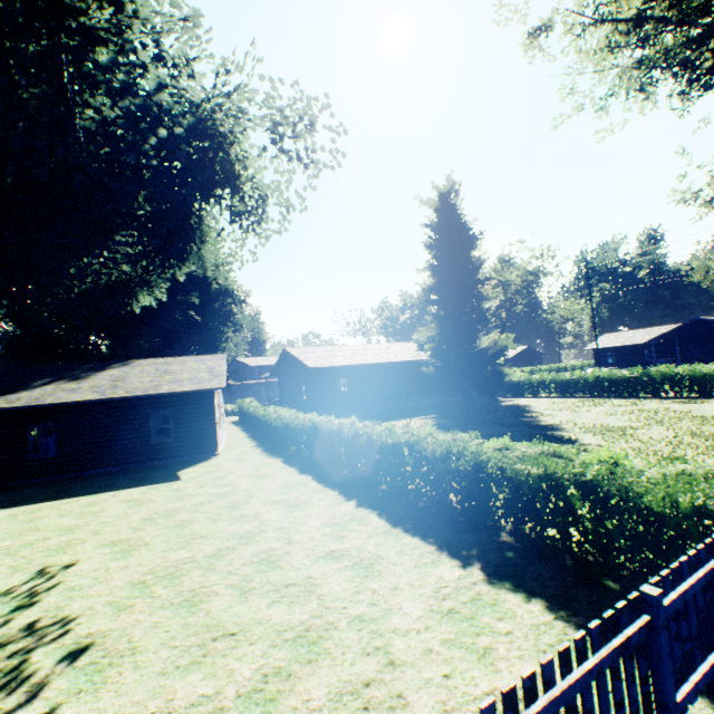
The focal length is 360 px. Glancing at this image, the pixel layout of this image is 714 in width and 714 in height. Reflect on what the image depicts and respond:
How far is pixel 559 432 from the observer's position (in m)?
16.7

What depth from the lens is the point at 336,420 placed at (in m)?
15.4

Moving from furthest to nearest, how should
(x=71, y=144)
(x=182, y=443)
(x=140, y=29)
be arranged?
(x=182, y=443) → (x=71, y=144) → (x=140, y=29)

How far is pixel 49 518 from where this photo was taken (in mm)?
11078

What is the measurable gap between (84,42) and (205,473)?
1406 cm

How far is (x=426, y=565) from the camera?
20.9 feet

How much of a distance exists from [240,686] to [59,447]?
1796 cm

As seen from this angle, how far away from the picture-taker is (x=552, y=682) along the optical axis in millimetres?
2459

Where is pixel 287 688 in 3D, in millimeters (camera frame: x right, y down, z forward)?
(-793, 3773, 4059)

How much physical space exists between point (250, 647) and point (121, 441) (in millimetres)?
16459

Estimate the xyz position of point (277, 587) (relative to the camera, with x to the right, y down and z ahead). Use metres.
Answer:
(-1.37, 3.94, 6.11)

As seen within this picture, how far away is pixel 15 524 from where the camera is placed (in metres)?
10.8

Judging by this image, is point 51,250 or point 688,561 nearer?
point 688,561

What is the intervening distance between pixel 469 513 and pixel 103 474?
17.0 meters

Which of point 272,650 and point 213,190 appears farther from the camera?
point 213,190

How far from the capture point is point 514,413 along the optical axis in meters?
24.3

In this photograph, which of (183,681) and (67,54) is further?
(67,54)

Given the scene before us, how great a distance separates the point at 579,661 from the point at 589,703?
12.9 inches

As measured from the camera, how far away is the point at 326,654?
4.52m

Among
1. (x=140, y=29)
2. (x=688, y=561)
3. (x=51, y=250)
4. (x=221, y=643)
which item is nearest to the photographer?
(x=688, y=561)

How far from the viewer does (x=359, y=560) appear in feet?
22.1

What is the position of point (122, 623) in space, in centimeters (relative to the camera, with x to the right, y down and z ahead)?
(-364, 413, 554)

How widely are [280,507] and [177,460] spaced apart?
35.4 feet
